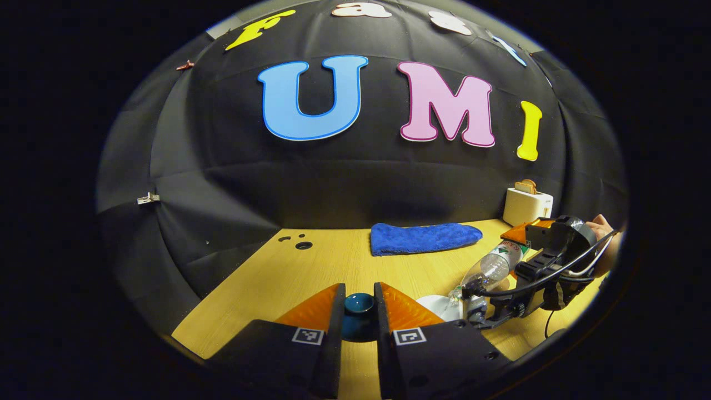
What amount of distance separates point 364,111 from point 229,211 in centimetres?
60.5

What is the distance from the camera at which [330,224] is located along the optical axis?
0.634 m

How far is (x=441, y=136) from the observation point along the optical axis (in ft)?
1.567

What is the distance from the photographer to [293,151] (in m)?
0.493

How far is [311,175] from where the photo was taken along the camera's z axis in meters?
0.537

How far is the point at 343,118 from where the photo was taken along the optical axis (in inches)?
17.42

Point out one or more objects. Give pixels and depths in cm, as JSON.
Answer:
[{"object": "dark blue teacup lid", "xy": [358, 305], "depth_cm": 11.2}]

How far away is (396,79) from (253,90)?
0.443m

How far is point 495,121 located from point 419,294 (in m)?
0.664

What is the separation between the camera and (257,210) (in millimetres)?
590

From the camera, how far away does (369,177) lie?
54.1 centimetres

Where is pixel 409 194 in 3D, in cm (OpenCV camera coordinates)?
(16.0, -3.6, 56.7)

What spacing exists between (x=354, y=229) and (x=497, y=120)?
716 millimetres

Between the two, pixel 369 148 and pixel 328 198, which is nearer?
pixel 369 148

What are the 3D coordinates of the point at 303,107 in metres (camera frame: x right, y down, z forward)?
(-0.157, -0.308, 0.421)

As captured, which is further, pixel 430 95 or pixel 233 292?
pixel 430 95

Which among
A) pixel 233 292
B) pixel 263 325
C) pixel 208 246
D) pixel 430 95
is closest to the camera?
pixel 263 325

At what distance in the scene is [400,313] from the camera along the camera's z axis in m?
0.089
